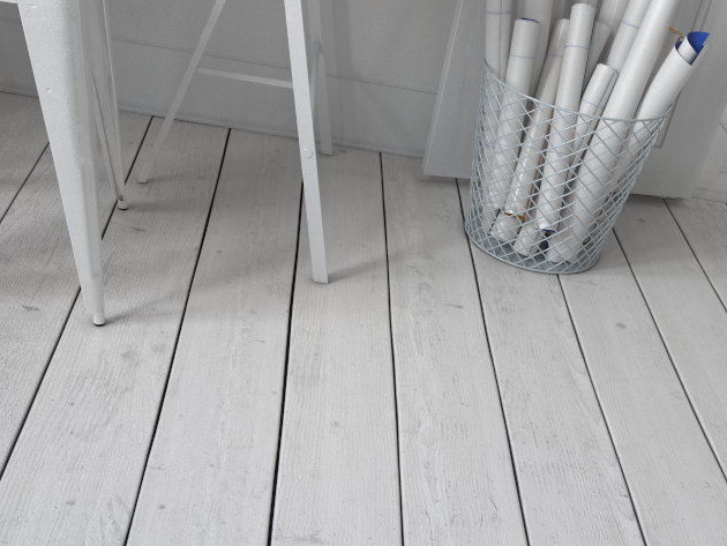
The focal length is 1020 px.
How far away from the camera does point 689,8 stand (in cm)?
218

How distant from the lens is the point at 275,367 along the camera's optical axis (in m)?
1.61

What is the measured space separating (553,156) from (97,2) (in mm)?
862

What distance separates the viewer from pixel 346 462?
56.7 inches

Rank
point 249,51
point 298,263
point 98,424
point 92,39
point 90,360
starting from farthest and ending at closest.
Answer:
1. point 249,51
2. point 298,263
3. point 92,39
4. point 90,360
5. point 98,424

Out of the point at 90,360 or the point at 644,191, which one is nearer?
the point at 90,360

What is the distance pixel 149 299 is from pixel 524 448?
0.66m

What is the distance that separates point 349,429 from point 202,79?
43.7 inches

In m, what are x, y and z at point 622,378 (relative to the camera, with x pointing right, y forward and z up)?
(0.45, 1.75, -0.18)

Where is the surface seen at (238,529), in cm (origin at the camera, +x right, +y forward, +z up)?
(-16, 130, -33)

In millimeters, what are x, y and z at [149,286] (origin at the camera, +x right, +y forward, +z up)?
(-360, 1748, -24)

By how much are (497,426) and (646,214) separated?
0.99 m

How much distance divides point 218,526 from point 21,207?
870 mm

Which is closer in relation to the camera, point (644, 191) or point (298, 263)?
point (298, 263)

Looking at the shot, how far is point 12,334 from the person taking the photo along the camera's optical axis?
1570mm

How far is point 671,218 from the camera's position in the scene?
2.37 metres

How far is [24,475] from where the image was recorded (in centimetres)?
132

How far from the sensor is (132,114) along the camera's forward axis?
2338mm

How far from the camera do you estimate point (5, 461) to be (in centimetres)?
134

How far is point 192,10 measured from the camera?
2253mm

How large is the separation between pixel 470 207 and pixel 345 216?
26cm

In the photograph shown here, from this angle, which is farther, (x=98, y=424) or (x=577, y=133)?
(x=577, y=133)

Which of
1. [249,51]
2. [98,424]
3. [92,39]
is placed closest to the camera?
[98,424]
